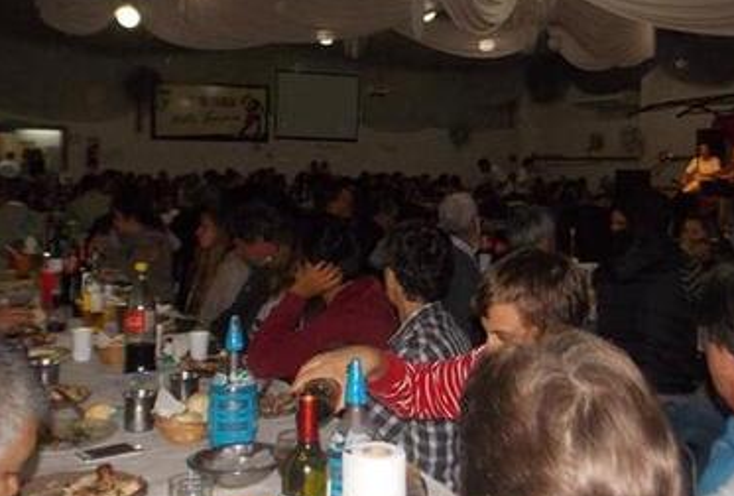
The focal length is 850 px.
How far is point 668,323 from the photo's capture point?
179 inches

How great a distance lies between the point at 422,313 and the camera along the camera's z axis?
9.48ft

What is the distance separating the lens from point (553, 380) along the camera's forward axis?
1126 mm

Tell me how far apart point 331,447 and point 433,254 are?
976mm

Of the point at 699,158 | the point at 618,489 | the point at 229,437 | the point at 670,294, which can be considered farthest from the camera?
the point at 699,158

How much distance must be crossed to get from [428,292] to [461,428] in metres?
1.67

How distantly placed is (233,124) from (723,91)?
8838mm

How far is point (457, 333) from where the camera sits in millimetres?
2876

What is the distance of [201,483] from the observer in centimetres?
210

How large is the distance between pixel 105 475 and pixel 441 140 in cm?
1638

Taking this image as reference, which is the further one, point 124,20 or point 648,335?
point 124,20

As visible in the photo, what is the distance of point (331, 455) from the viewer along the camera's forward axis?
2030 mm

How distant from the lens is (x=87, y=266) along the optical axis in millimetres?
6286

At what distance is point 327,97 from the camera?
16947 millimetres

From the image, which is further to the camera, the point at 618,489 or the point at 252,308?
the point at 252,308

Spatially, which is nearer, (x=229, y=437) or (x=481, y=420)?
(x=481, y=420)

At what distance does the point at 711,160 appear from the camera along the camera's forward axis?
1178cm

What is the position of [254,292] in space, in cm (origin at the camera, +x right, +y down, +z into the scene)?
(-60, 23, 475)

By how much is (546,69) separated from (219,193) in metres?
9.75

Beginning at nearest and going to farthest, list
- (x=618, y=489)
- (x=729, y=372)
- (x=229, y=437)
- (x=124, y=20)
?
(x=618, y=489), (x=729, y=372), (x=229, y=437), (x=124, y=20)

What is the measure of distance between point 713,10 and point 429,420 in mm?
4204

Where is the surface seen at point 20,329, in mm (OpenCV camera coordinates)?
(-1777, 407, 4651)

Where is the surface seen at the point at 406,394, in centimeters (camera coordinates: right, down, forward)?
(12, 41, 249)
